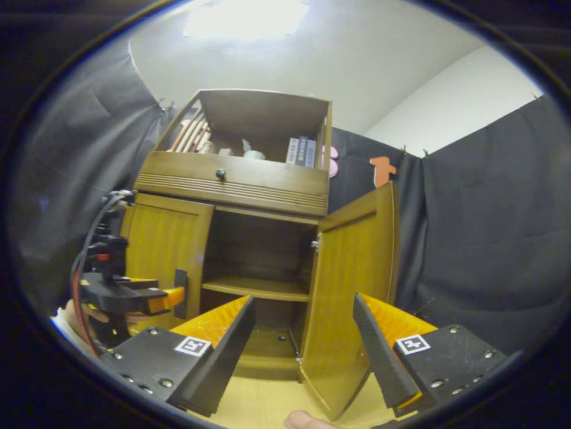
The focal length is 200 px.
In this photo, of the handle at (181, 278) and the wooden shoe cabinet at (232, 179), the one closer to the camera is the handle.
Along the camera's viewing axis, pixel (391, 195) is 8 inches out.
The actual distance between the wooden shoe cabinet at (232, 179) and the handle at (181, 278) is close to 12 inches.
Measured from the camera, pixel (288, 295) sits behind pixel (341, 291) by 6 inches.
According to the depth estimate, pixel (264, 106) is 28 inches from the camera.
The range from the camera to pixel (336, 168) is 38 inches.
